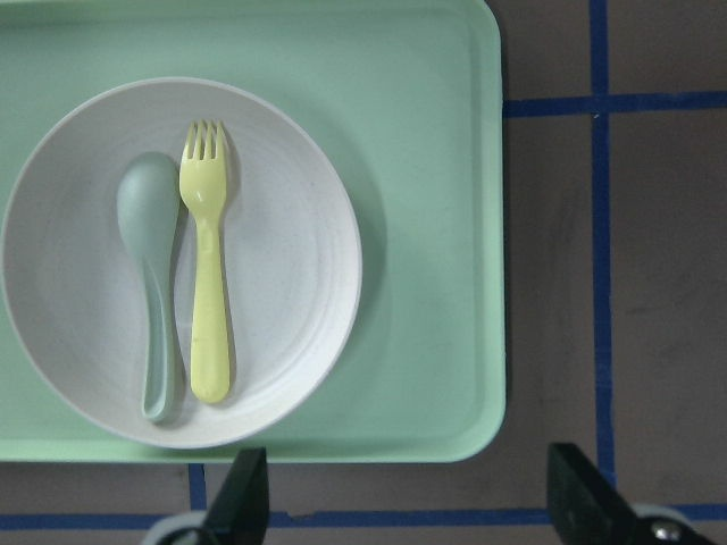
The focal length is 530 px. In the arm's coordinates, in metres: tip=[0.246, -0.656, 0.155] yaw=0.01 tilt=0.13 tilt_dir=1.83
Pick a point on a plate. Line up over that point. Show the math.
Plate: at (291, 243)
Spot straight below the gripper: (397, 378)
Error right in the image ≈ -0.059 m
Error up in the image ≈ 0.081 m
Image right, in the arm's axes = (cos(yaw), sin(yaw)) = (cos(0.01), sin(0.01)) = (1.000, 0.010)
Image up, in the arm's axes = (-sin(yaw), cos(yaw)) = (-0.010, 1.000)
Move = error right × image right + error up × image up = -0.059 × (1.000, 0.010) + 0.081 × (-0.010, 1.000) = (-0.060, 0.080) m
Goal = tip + move = (0.246, -0.656) + (-0.060, 0.080) = (0.186, -0.576) m
Length of the move = √((-0.060)² + 0.080²) = 0.100 m
Lined up before the move (within 0.02 m)? 0.100 ≥ 0.02, so no
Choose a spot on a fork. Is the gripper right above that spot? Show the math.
Fork: at (202, 169)
Spot straight below the gripper: (397, 378)
Error right in the image ≈ -0.105 m
Error up in the image ≈ 0.121 m
Image right, in the arm's axes = (cos(yaw), sin(yaw)) = (cos(0.01), sin(0.01)) = (1.000, 0.010)
Image up, in the arm's axes = (-sin(yaw), cos(yaw)) = (-0.010, 1.000)
Move = error right × image right + error up × image up = -0.105 × (1.000, 0.010) + 0.121 × (-0.010, 1.000) = (-0.106, 0.120) m
Goal = tip + move = (0.246, -0.656) + (-0.106, 0.120) = (0.140, -0.536) m
Length of the move = √((-0.106)² + 0.120²) = 0.160 m
Lined up (within 0.02 m)? 0.160 ≥ 0.02, so no
